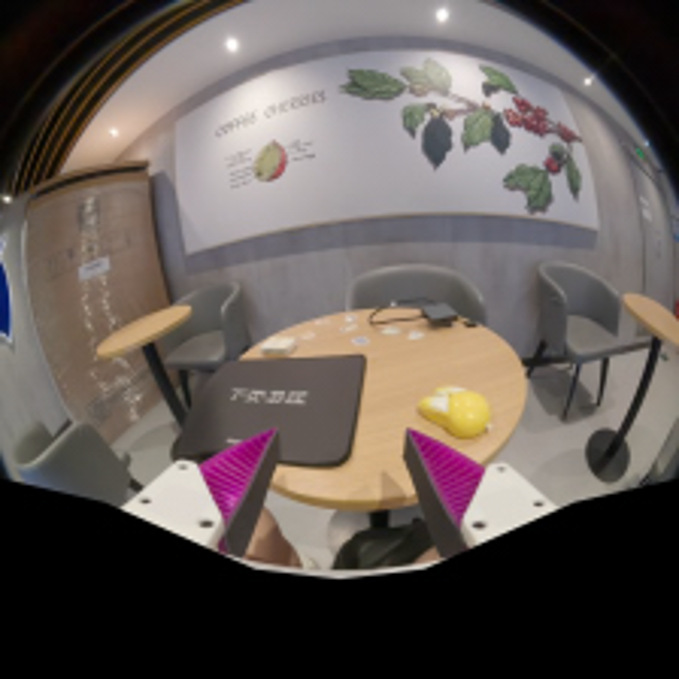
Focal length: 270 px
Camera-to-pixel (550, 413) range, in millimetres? Maybe 1199 millimeters.
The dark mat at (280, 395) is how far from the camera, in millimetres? 397 millimeters, roughly.
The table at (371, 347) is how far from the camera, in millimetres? The depth is 518 millimeters.
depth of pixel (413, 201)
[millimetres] It's 1271 millimeters away.
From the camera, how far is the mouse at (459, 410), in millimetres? It's about 278 millimeters away.
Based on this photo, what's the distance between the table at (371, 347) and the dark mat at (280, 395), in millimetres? approx 208 millimeters
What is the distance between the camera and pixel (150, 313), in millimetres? Depth: 1610 millimeters.
